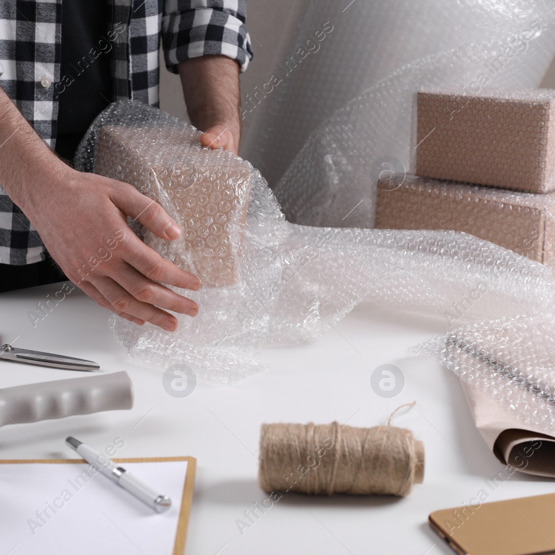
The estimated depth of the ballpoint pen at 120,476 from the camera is 793 mm.
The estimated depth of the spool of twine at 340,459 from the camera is 775 mm.
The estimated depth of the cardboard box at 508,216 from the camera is 1220 mm.
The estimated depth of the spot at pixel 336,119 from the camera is 1421 mm.
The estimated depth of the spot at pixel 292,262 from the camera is 1117 mm.
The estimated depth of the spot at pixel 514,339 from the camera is 975 mm.
